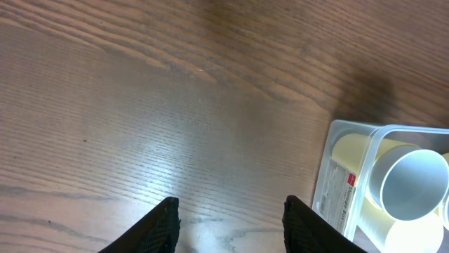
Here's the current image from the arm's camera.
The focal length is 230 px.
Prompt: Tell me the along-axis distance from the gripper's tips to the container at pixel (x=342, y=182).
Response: 13.6 centimetres from the fingertips.

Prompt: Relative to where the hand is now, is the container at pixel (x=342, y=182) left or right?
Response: right

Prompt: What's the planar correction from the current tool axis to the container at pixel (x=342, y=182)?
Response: It's 13.3 centimetres right and 9.9 centimetres down.

